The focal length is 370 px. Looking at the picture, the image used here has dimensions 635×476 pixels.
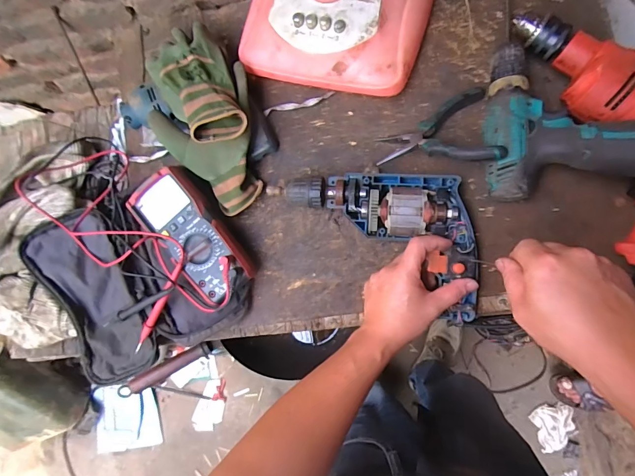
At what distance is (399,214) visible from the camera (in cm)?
42.9

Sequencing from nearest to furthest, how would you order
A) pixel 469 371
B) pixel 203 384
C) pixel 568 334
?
pixel 568 334, pixel 469 371, pixel 203 384

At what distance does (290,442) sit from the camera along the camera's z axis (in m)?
0.326

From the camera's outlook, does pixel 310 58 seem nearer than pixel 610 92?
No

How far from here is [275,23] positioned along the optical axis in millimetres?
472

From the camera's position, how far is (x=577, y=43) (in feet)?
1.345

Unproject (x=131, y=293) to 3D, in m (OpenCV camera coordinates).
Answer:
(-0.253, 0.075, 0.498)

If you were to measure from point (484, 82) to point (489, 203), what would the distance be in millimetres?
158

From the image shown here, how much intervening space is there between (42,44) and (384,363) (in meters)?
0.898

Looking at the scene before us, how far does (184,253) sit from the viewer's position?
474mm

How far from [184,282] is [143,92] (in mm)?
270

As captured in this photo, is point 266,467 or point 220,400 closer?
point 266,467

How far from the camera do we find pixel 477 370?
1.207 m

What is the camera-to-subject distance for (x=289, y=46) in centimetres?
47.1

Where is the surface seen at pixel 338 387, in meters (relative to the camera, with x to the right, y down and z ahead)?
(0.021, 0.150, 0.368)

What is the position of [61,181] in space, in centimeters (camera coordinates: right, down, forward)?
(-35.8, -8.0, 51.4)

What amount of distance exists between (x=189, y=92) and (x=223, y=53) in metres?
0.075

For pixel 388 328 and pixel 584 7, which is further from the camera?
pixel 584 7

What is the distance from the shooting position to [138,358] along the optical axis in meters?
0.491

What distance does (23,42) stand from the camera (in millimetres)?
732

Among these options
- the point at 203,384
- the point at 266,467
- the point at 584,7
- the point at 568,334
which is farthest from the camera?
the point at 203,384

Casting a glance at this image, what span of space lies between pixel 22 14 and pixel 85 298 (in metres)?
0.553

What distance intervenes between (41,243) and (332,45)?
0.455 metres
